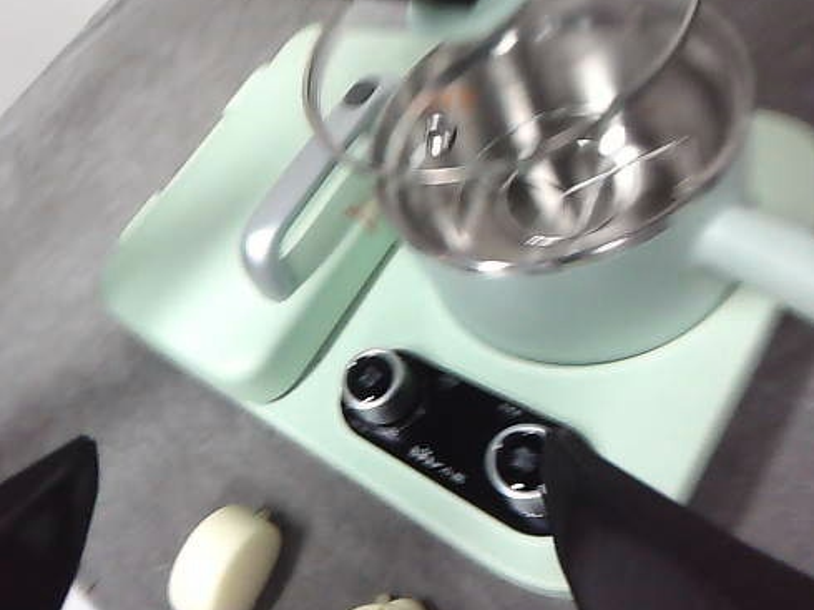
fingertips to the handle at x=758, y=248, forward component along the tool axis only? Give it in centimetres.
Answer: Something like 15.2 centimetres.
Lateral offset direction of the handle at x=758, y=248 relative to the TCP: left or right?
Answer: Right, as far as I can tell.
